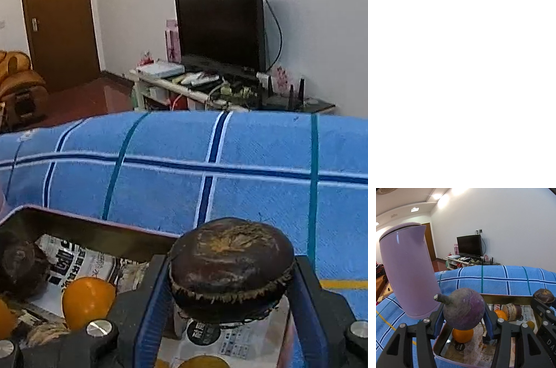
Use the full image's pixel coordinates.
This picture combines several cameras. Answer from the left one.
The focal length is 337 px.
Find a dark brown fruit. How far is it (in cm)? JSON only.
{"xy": [231, 269], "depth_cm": 10.0}
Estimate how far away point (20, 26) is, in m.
3.177
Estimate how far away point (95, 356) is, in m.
0.064
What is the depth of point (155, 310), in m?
0.087
